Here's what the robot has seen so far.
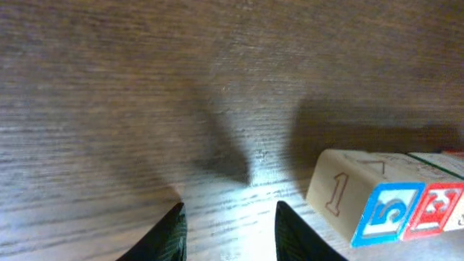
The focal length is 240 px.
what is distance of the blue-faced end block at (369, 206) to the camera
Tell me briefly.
Somewhere near 3.5 inches.
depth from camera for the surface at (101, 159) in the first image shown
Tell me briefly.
About 3.1 inches.
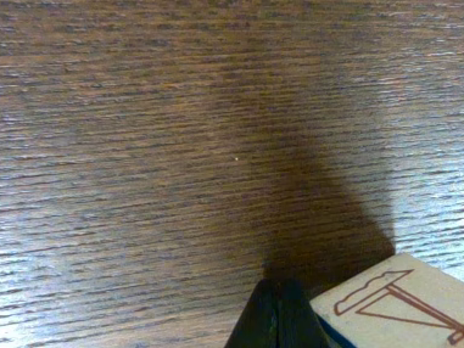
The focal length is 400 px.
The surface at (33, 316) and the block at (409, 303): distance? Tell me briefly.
Somewhere around 3.3 inches.
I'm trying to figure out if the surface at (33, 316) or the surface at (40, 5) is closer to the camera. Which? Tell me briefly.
the surface at (40, 5)
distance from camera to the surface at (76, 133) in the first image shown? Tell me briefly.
The surface at (76, 133) in the first image shown sits about 2.9 inches away.
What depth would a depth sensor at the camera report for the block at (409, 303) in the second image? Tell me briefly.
I'd say 3.1 inches.
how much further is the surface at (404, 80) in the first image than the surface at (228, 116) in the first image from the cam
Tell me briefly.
About 1.0 inches further away.
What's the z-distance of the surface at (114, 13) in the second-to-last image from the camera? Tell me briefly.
The camera is 2.6 inches from the surface at (114, 13) in the second-to-last image.
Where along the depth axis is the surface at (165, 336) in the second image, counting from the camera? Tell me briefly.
Roughly 4.0 inches from the viewpoint.
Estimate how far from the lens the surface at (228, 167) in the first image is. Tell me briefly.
3.8 inches or so.
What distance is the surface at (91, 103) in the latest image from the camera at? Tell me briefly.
It's about 3.2 inches away.
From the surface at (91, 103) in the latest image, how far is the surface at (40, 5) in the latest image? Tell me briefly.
0.8 inches or so.
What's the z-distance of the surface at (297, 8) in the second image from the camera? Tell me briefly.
Somewhere near 3.0 inches.
